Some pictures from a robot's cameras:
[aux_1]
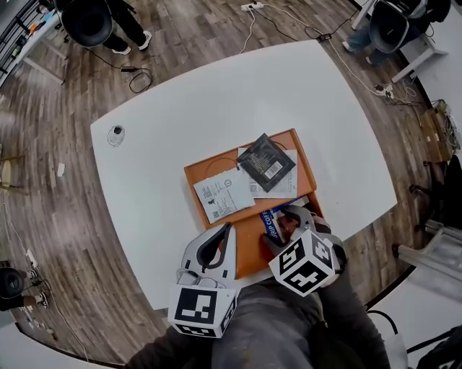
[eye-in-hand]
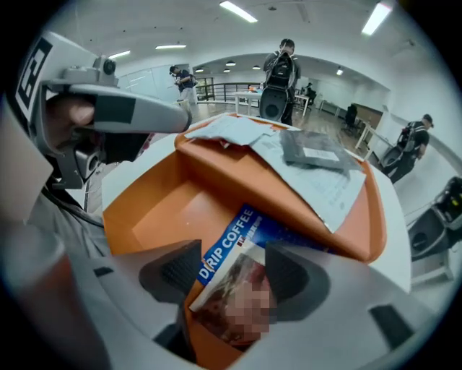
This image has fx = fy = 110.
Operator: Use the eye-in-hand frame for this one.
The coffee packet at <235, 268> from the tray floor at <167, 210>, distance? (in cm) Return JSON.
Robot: {"value_cm": 12.0}
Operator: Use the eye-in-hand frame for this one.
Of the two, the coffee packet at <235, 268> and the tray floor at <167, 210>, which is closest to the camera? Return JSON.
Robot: {"value": "coffee packet"}
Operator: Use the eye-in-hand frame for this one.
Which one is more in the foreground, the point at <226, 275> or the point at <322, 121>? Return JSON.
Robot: {"value": "point at <226, 275>"}
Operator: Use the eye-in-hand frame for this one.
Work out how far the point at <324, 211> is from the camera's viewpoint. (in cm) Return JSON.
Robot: {"value_cm": 6.1}
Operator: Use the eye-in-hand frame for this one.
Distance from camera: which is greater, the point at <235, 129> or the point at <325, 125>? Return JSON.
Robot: {"value": "point at <325, 125>"}
